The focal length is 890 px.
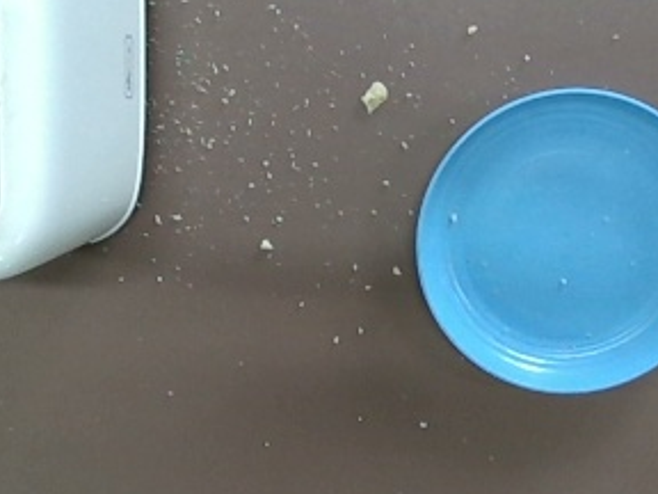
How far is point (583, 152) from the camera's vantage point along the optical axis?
557mm

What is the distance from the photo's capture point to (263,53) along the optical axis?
57.4 centimetres

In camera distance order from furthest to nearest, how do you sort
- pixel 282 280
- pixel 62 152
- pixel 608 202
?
pixel 282 280, pixel 608 202, pixel 62 152

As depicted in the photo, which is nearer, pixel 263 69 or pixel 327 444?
pixel 263 69

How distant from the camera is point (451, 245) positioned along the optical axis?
577mm

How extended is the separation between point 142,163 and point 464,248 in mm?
216

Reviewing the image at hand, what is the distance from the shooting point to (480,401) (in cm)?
60.6

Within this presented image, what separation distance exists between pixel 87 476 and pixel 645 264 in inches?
16.30

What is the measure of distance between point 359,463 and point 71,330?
0.219 metres

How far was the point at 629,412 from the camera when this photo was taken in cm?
59.7

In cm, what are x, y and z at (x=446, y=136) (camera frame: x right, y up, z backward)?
(7.7, 7.2, -57.3)

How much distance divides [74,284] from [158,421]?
11.2cm

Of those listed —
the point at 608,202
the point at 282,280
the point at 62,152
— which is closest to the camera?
the point at 62,152

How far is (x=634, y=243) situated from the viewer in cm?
56.6

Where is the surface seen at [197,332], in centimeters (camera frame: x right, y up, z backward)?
(-8.9, -5.8, -61.7)

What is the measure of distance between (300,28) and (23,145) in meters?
0.205

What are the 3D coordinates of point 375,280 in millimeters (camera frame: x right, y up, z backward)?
(32, -22, -597)

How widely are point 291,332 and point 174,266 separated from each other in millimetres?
90

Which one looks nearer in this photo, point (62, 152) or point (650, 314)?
point (62, 152)

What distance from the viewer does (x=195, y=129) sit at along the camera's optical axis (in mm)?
588

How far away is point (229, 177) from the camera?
0.592 m

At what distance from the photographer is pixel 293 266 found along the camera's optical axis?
1.970 feet

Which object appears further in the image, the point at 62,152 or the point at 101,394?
the point at 101,394
